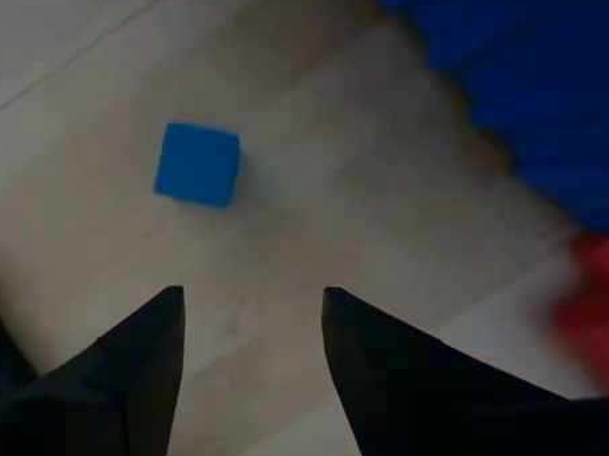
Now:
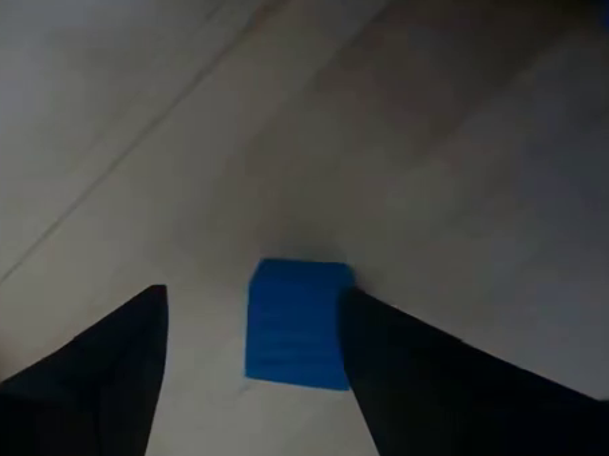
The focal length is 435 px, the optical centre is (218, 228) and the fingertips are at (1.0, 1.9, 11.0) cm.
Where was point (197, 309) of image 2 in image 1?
[120, 154]
